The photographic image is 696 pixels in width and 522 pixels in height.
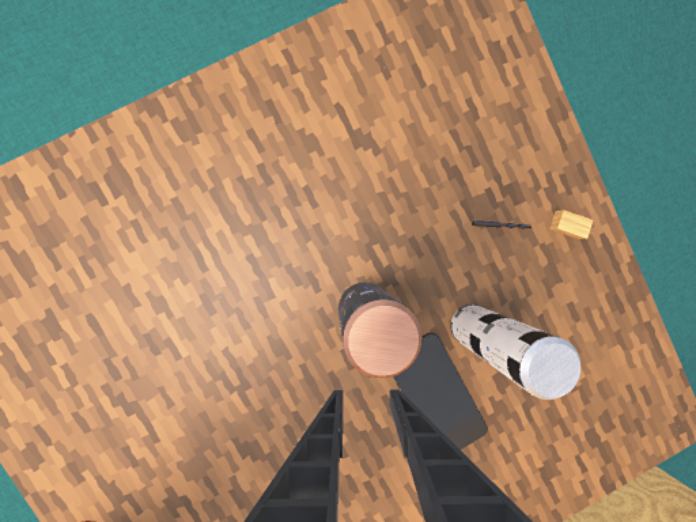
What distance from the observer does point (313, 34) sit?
320 mm

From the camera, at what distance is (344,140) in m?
0.33

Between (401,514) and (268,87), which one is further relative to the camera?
(401,514)

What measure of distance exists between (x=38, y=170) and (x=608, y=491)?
838mm

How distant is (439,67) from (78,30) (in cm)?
128.1

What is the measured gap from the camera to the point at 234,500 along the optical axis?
340 mm

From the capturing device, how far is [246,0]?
3.070ft

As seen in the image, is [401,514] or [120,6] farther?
[120,6]

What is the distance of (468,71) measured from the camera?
1.101 ft

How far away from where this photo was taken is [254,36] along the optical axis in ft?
3.10

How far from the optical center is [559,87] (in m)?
0.34

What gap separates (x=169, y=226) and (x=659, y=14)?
6.070ft

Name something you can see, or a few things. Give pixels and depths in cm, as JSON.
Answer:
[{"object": "can", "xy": [378, 331], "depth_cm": 21.8}, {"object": "block", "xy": [571, 224], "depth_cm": 34.2}, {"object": "phone", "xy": [442, 393], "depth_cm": 34.5}]

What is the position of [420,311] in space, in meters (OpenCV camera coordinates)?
(0.094, 0.066, 0.346)

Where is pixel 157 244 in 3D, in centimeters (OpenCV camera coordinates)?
(-22.6, -2.0, 31.8)

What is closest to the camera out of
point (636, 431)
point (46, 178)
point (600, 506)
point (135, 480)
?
point (46, 178)

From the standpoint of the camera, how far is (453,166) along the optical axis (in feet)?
1.12

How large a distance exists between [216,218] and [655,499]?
88.5 centimetres
